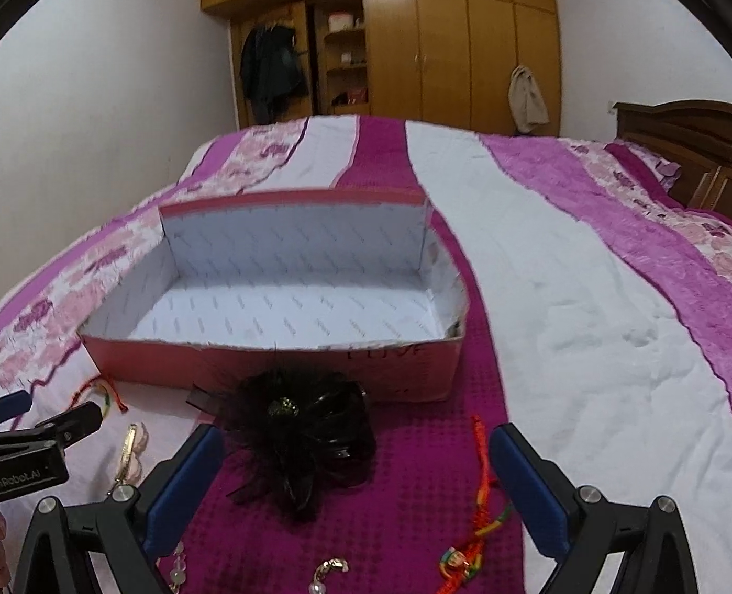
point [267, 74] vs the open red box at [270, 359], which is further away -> Point [267, 74]
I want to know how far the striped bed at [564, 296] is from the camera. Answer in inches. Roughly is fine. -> About 11 inches
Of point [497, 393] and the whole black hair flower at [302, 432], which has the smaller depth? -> The whole black hair flower at [302, 432]
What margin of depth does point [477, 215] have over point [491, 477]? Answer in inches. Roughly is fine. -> About 13 inches
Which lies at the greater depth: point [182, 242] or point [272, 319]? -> Point [182, 242]
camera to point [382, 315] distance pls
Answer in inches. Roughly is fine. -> About 10 inches
